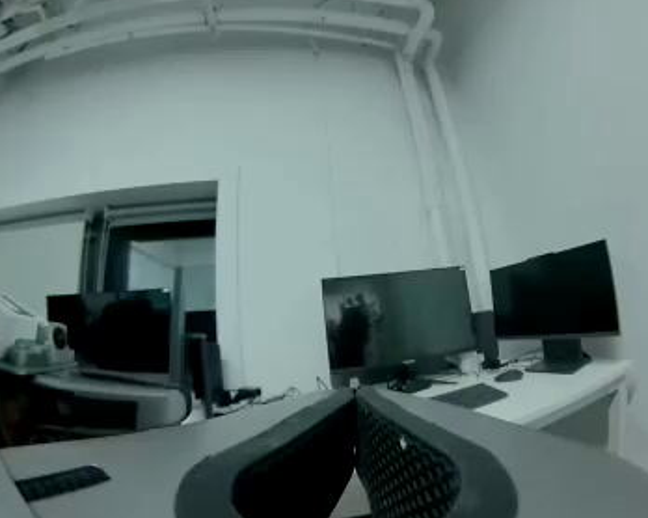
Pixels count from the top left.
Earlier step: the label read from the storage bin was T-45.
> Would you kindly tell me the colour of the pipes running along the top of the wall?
The pipes are white.
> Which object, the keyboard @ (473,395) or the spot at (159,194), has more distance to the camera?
The spot at (159,194)
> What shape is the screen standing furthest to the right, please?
Rectangular, with wide sides
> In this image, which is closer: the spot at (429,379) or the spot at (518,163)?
The spot at (429,379)
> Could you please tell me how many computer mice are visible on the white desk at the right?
There is one computer mouse on the white desk.
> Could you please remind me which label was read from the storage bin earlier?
T-45
